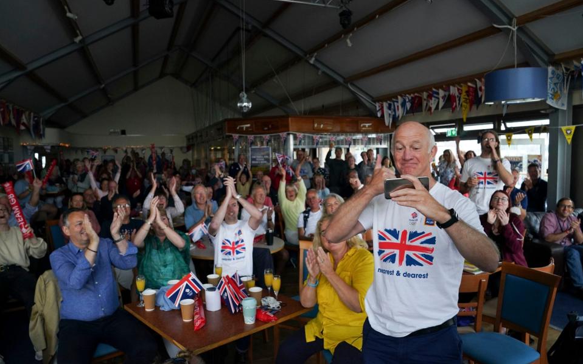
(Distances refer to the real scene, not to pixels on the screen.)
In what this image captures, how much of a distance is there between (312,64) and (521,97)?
7245mm

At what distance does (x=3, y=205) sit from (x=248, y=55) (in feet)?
34.1

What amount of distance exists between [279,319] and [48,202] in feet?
21.6

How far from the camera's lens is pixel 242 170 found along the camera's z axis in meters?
7.58

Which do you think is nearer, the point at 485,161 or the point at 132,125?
the point at 485,161

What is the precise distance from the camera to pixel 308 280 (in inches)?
89.1

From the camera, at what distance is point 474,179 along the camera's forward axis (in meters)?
4.04

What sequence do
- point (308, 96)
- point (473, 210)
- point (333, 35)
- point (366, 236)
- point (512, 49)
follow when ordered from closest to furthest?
1. point (473, 210)
2. point (366, 236)
3. point (512, 49)
4. point (333, 35)
5. point (308, 96)

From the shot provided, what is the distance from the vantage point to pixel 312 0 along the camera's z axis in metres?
8.23

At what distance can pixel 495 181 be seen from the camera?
4.01m

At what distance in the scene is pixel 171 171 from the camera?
31.0 ft

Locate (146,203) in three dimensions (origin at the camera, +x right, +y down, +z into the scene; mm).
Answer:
(-1902, 276, 4941)

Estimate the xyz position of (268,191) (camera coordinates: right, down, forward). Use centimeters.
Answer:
(-40, 16, 641)

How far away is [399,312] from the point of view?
1.40m

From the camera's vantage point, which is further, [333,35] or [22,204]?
[333,35]

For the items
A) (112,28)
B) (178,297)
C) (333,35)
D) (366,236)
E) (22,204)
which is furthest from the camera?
(333,35)

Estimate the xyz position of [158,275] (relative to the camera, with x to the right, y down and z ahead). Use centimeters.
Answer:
(-103, 72, 290)

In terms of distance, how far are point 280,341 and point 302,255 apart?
0.98 m

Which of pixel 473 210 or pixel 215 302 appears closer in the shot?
pixel 473 210

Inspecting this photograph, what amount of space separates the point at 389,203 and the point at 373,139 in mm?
10873

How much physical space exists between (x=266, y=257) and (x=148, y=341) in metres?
1.63

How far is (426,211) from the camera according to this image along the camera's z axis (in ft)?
3.87

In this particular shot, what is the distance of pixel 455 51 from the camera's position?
759 centimetres
